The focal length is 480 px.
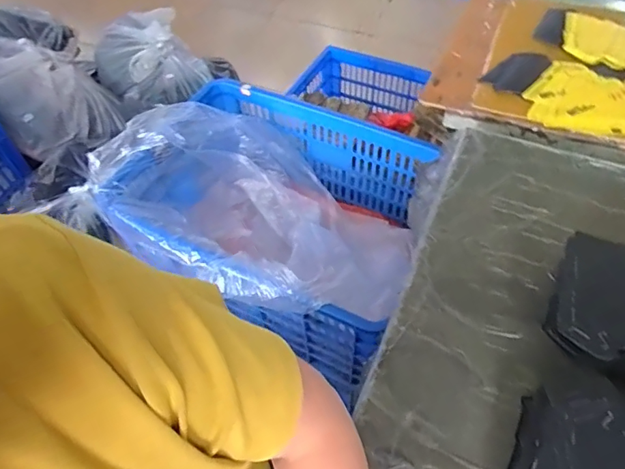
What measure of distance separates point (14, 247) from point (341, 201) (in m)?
0.991

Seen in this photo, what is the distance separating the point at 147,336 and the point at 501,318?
408mm

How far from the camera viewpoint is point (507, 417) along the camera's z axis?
453 millimetres

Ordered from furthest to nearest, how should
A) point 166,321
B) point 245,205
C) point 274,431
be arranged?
point 245,205 → point 274,431 → point 166,321

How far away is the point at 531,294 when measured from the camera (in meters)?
0.521

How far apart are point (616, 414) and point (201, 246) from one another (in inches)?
23.74

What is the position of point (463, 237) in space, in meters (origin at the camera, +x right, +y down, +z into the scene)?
(0.178, 0.004, 0.562)

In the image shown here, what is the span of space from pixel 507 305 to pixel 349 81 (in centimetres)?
108.9

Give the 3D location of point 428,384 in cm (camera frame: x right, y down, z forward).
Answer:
(11.5, 14.8, 47.0)

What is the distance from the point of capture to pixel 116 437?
0.190 meters

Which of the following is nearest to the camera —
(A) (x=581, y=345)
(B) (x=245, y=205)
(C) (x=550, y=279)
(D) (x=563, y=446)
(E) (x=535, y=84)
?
(D) (x=563, y=446)

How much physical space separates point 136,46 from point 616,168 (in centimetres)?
141.8

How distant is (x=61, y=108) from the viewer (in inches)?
54.80

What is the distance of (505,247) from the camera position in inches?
21.71

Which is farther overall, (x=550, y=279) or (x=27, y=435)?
(x=550, y=279)

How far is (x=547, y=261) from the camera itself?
0.547 meters

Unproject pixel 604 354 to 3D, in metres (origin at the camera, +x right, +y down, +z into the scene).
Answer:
(0.252, 0.104, 0.412)

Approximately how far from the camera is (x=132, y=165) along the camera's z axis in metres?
0.907

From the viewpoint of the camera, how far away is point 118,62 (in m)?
1.522

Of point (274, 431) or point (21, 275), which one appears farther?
point (274, 431)

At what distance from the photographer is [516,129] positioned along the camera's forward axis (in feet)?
2.263

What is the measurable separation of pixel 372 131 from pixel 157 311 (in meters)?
0.817

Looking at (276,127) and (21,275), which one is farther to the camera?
(276,127)
